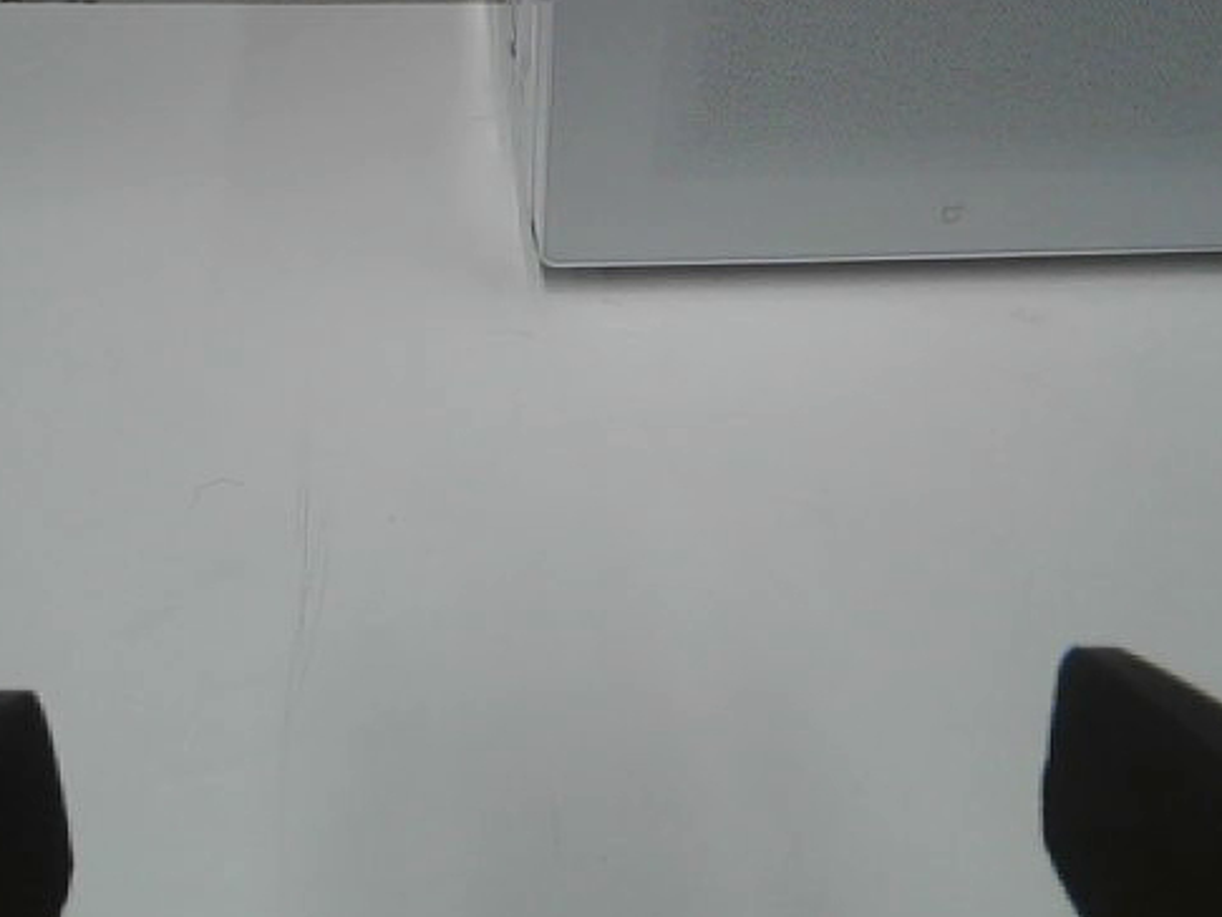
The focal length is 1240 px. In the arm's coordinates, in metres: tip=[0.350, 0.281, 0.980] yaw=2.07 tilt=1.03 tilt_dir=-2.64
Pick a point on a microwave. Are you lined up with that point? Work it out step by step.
Microwave: pixel (754, 81)
Spot straight below the gripper: below the picture
Error right in the picture ≈ 0.074 m
Error up in the picture ≈ 0.345 m
Picture right, in the arm's axes = (cos(yaw), sin(yaw)) = (cos(2.07), sin(2.07)) = (-0.479, 0.878)
Picture up, in the arm's axes = (-sin(yaw), cos(yaw)) = (-0.878, -0.479)
Move = error right * picture right + error up * picture up = 0.074 * (-0.479, 0.878) + 0.345 * (-0.878, -0.479) = (-0.338, -0.100) m
Target = tip + move = (0.350, 0.281) + (-0.338, -0.100) = (0.012, 0.181) m
Length of the move = sqrt((-0.338)^2 + (-0.100)^2) = 0.352 m
Lined up (within 0.02 m)? 0.352 >= 0.02, so no
